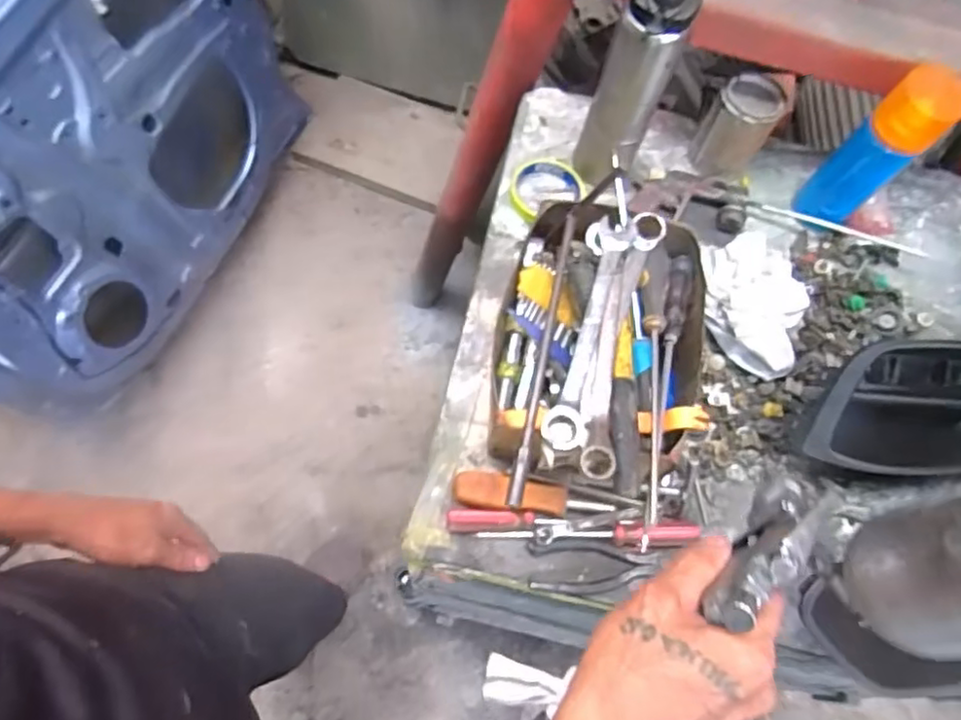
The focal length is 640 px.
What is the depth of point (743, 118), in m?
0.721
